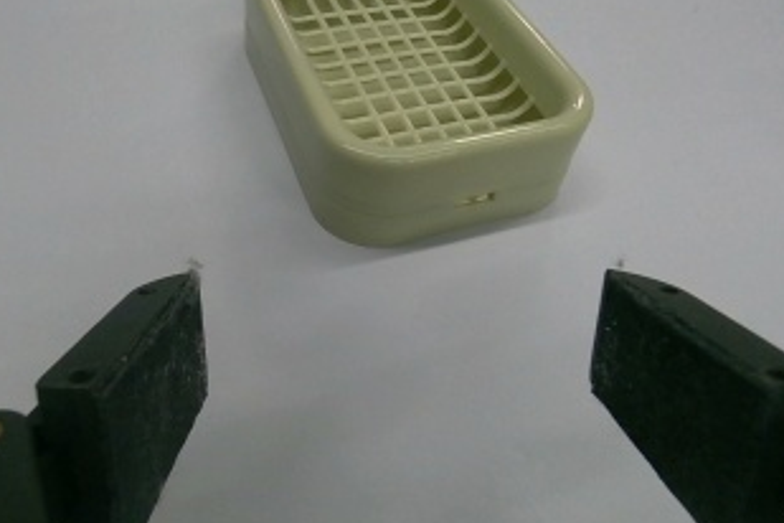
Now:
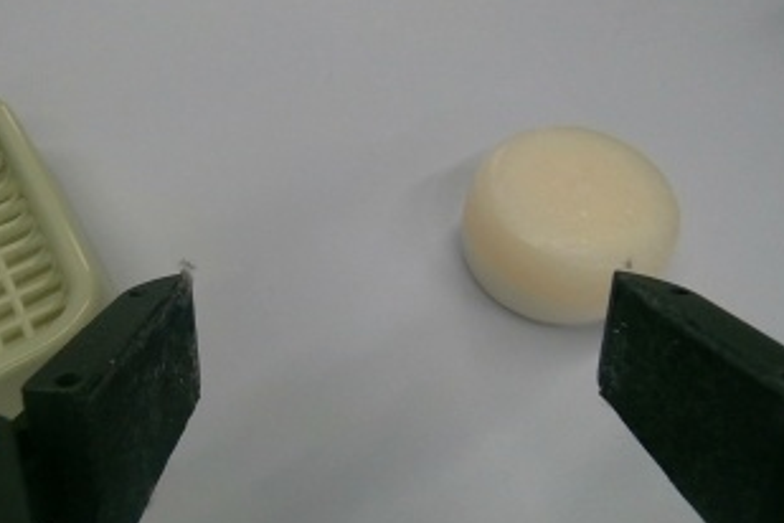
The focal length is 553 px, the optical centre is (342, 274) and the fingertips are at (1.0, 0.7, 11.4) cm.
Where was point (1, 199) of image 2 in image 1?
[437, 27]
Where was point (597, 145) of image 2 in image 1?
out of view
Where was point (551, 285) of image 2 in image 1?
out of view
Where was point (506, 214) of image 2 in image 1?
out of view
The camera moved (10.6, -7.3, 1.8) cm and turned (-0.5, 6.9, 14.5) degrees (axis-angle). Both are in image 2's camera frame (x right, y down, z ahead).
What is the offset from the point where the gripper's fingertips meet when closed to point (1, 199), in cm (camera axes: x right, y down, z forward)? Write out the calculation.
In image 1: (437, 27)
Lens distortion: small
With the camera's turn undone = (437, 27) rotated by (0.5, -6.9, -14.5) degrees = (305, 15)
Disparity in x = 305 - 1 = 304 px
Pixels from centre = 305 - 342 = -37 px
Depth = (focal length · move right - pixels from centre · move ahead) / disparity = (553 · 10.6 - (-37) · 1.8) / 304 = (5861.8 - (-66.6)) / 304 = 5928.4 / 304 = 19.5 cm
Right of the camera ≈ -12.2 cm
Down from the camera ≈ -2.7 cm
Offset = (right, down, depth) - fingertips = (-12.2, -2.7, 19.5) - (1.0, 0.7, 11.4) = (-13.2, -3.4, 8.1) cm
Is that point where the fingertips would close? no
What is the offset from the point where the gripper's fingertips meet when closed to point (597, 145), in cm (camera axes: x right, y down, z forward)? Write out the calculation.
In image 1: out of view, so can't triangulate
Depth ≈ 18.3 cm
Right of the camera = (x - centre x) · depth / focal length = (597 - 342) · 18.3 / 553 = 8.4 cm
Down from the camera = (y - centre y) · depth / focal length = (145 - 274) · 18.3 / 553 = -4.3 cm
Offset = (right, down, depth) - fingertips = (8.4, -4.3, 18.3) - (1.0, 0.7, 11.4) = (7.4, -5.0, 6.9) cm
Is that point where the fingertips would close? no
